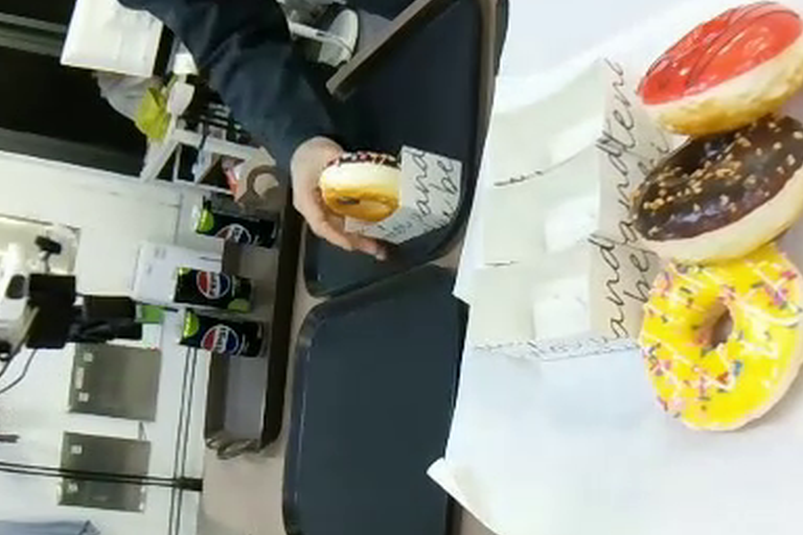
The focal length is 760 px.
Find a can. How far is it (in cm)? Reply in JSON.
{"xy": [203, 287], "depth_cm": 91.4}
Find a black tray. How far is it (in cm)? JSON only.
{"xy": [379, 347], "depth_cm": 65.4}
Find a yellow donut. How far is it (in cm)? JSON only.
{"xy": [714, 381], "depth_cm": 32.1}
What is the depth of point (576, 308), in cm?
39.1
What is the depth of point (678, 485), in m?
0.356
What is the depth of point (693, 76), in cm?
29.5
